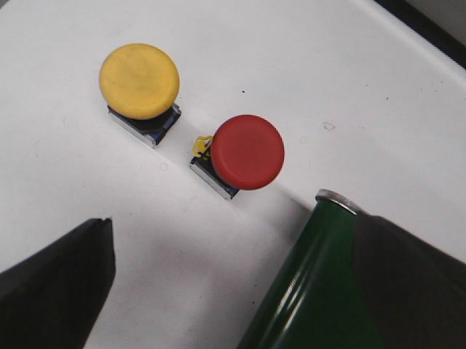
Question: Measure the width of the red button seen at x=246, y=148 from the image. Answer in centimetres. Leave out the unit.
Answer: 3.8

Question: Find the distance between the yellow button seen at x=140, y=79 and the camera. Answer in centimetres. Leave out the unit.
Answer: 17.5

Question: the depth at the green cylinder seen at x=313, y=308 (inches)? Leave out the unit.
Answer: 7.0

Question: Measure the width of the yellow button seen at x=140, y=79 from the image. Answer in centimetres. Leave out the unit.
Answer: 3.7

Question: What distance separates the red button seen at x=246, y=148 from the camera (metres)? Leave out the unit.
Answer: 0.181

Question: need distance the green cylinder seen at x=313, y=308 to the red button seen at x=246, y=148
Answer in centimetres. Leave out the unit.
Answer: 8.6

